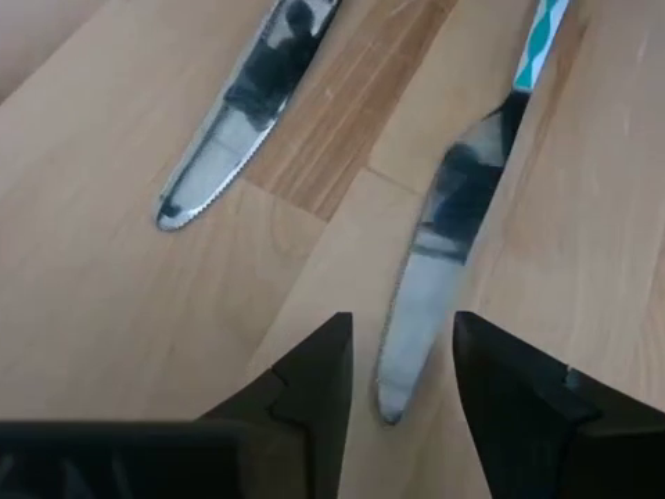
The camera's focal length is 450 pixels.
jaw alignment to the serrated knife blade @ [474, 161]	Right by 25 millimetres and up by 33 millimetres
gripper-frame vertical shift to the thin metal blade @ [243, 117]	Up by 46 millimetres
the thin metal blade @ [243, 117] distance along gripper axis	37 millimetres
L/R of the thin metal blade @ [243, 117] w.r.t. gripper	Left
forward reach from the fingertips to the serrated knife blade @ [474, 161]	41 millimetres
